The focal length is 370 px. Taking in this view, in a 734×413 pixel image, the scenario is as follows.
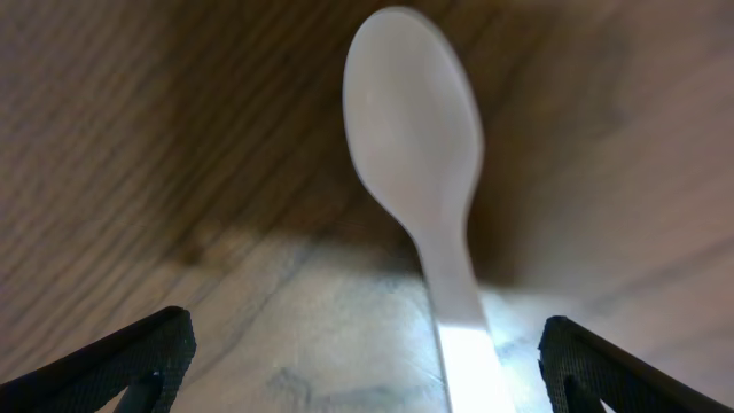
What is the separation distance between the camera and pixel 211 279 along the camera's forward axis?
4.65 inches

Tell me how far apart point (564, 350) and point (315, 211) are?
73mm

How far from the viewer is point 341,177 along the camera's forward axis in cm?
10.8

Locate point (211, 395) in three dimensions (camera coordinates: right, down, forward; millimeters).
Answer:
(-53, 66, 128)

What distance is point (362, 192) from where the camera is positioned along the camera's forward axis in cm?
10.8

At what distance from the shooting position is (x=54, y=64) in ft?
0.349

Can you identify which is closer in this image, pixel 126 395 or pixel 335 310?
pixel 126 395

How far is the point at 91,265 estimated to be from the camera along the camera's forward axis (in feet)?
0.394

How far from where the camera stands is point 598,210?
4.12 inches

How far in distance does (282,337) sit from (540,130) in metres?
0.100

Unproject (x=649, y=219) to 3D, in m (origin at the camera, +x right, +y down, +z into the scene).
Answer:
(0.081, 0.004, 0.104)

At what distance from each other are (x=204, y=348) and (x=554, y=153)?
12.5 cm

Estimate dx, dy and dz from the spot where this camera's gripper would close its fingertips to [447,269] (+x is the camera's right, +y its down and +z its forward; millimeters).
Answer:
(25, -16, 16)

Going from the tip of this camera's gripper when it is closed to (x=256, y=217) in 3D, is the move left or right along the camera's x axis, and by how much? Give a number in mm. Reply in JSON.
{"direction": "left", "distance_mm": 32}

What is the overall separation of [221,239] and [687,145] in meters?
0.134

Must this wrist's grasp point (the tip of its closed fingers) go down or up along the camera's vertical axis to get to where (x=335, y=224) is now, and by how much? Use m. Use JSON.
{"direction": "up", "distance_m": 0.029}

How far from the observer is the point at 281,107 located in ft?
0.343

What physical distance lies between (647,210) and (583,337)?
0.159 feet

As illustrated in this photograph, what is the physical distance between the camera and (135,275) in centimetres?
12.0

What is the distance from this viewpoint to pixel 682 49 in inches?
3.71

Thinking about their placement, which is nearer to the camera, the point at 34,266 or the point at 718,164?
the point at 718,164

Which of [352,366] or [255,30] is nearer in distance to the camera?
[255,30]

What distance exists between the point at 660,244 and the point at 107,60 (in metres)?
0.166

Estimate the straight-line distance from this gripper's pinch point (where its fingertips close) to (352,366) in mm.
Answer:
32

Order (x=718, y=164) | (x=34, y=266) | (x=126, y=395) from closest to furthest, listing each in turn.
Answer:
(x=126, y=395) → (x=718, y=164) → (x=34, y=266)

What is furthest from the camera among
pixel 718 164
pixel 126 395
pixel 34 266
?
pixel 34 266

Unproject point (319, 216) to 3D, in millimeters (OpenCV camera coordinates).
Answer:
(-13, 3, 111)
